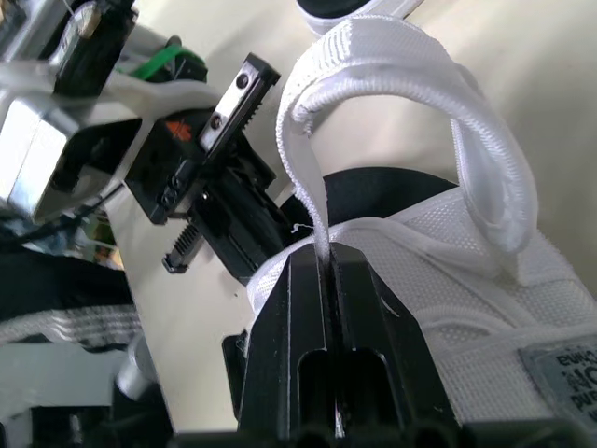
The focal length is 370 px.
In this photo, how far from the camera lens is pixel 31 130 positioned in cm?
11.1

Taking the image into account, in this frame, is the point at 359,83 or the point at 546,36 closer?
the point at 359,83

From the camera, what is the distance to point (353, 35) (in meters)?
0.069

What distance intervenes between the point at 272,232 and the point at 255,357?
97 millimetres

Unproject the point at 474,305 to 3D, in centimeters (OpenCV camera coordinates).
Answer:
(4.9, 2.2, 10.0)

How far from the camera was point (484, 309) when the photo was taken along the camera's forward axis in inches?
3.89

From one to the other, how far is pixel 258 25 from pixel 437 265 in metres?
0.237

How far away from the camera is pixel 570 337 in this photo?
0.302 feet

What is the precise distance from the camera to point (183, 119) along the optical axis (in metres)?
0.166

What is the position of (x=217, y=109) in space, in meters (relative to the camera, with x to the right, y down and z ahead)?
(-0.034, -0.049, 0.156)

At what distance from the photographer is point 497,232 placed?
0.100m

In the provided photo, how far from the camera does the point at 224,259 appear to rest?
162mm

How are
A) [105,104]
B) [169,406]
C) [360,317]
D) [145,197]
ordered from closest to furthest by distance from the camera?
[360,317]
[105,104]
[145,197]
[169,406]

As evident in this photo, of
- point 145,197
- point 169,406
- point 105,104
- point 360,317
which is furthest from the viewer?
point 169,406

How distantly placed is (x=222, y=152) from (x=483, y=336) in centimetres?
12.2

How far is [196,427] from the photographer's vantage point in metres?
0.203

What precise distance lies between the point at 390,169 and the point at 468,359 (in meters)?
0.102

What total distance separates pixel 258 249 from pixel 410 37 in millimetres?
103

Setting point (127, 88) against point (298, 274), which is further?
point (127, 88)

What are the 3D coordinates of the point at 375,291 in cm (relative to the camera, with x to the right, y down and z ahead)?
(1.5, 1.3, 7.2)

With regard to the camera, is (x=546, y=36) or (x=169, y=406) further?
(x=169, y=406)

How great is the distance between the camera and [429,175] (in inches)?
6.29

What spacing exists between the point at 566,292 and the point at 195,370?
18.9 cm
